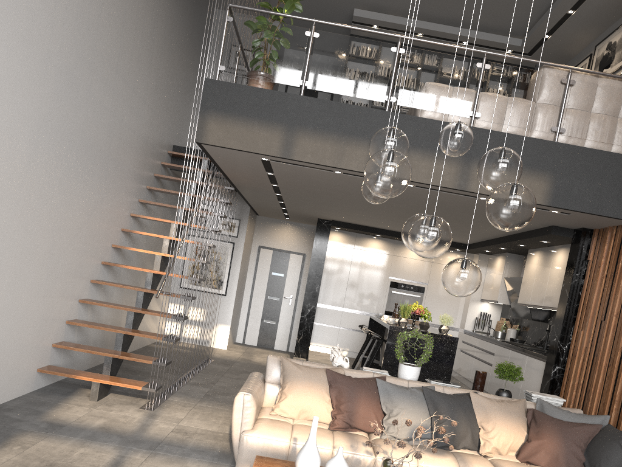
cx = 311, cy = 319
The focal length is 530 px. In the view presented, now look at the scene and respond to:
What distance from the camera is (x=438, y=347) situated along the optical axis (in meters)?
6.81

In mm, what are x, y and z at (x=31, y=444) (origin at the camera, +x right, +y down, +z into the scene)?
(-2063, 914, 3920)

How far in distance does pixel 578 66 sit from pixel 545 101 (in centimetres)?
400

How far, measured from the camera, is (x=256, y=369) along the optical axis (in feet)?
27.7

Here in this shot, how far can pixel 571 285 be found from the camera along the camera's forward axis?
5951mm

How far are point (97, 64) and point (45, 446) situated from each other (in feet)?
12.4

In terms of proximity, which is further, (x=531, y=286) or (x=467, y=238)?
(x=467, y=238)

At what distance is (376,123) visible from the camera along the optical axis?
5.05 m

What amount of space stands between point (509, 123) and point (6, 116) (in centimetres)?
438

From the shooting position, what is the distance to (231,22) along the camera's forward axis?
16.6 feet

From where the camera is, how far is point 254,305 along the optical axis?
11.0 m

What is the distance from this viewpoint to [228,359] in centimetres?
888

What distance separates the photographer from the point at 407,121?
199 inches

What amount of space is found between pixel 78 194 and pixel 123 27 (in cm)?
198

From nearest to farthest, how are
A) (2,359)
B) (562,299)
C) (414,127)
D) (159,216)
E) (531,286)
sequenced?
(2,359) < (414,127) < (562,299) < (531,286) < (159,216)

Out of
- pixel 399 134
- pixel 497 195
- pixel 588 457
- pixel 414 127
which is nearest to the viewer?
pixel 497 195

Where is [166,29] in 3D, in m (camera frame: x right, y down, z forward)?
(-1.94, -3.89, 7.13)

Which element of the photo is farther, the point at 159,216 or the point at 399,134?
the point at 159,216

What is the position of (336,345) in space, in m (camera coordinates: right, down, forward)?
(0.47, 0.47, 9.98)

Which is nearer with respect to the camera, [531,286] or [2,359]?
[2,359]

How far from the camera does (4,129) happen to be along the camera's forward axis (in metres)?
4.05

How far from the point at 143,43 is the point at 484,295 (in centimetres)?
660

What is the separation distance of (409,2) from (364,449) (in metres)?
7.19
